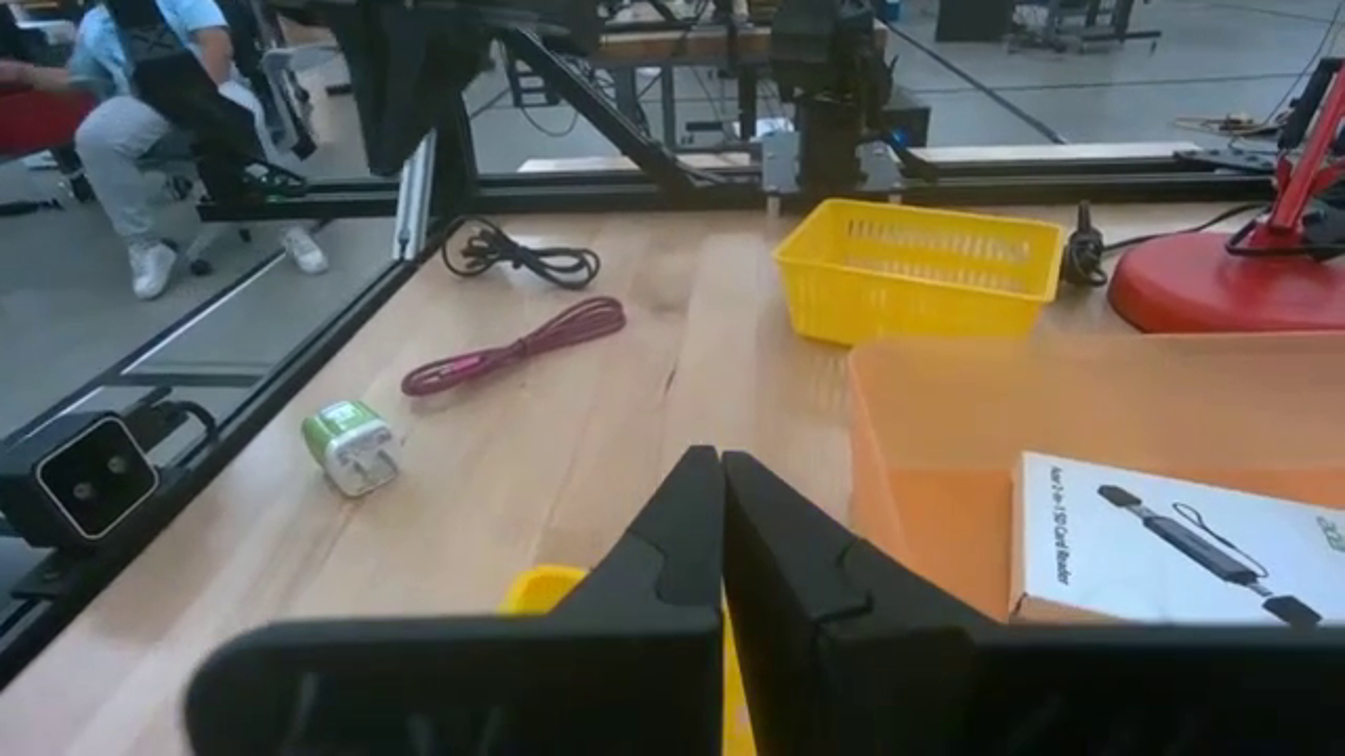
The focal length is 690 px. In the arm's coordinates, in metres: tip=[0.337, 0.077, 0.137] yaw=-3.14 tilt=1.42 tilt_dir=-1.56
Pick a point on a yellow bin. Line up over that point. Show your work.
Yellow bin: at (543, 584)
Where the gripper would land: below the picture
Gap right in the picture ~ -0.056 m
Gap up in the picture ~ 0.065 m
Picture right, in the arm's axes = (cos(yaw), sin(yaw)) = (cos(-3.14), sin(-3.14)) = (-1.000, -0.002)
Picture up, in the arm's axes = (-sin(yaw), cos(yaw)) = (0.002, -1.000)
Move = gap right * picture right + gap up * picture up = -0.056 * (-1.000, -0.002) + 0.065 * (0.002, -1.000) = (0.056, -0.065) m
Goal = tip + move = (0.337, 0.077) + (0.056, -0.065) = (0.393, 0.012) m
Length of the move = sqrt(0.056**2 + (-0.065)**2) = 0.086 m
Lined up before the move (within 0.02 m)? 0.086 >= 0.02, so no
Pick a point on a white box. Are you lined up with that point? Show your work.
White box: at (1142, 547)
Where the gripper would land: below the picture
Gap right in the picture ~ 0.160 m
Gap up in the picture ~ 0.107 m
Picture right, in the arm's axes = (cos(yaw), sin(yaw)) = (cos(-3.14), sin(-3.14)) = (-1.000, -0.002)
Picture up, in the arm's axes = (-sin(yaw), cos(yaw)) = (0.002, -1.000)
Move = gap right * picture right + gap up * picture up = 0.160 * (-1.000, -0.002) + 0.107 * (0.002, -1.000) = (-0.160, -0.107) m
Goal = tip + move = (0.337, 0.077) + (-0.160, -0.107) = (0.177, -0.030) m
Length of the move = sqrt((-0.160)**2 + (-0.107)**2) = 0.192 m
Lined up (within 0.02 m)? 0.192 >= 0.02, so no
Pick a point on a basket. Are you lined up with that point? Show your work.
Basket: at (974, 295)
Where the gripper would land: below the picture
Gap right in the picture ~ 0.144 m
Gap up in the picture ~ 0.250 m
Picture right, in the arm's axes = (cos(yaw), sin(yaw)) = (cos(-3.14), sin(-3.14)) = (-1.000, -0.002)
Picture up, in the arm's axes = (-sin(yaw), cos(yaw)) = (0.002, -1.000)
Move = gap right * picture right + gap up * picture up = 0.144 * (-1.000, -0.002) + 0.250 * (0.002, -1.000) = (-0.143, -0.250) m
Goal = tip + move = (0.337, 0.077) + (-0.143, -0.250) = (0.194, -0.173) m
Length of the move = sqrt((-0.143)**2 + (-0.250)**2) = 0.288 m
Lined up (within 0.02 m)? 0.288 >= 0.02, so no
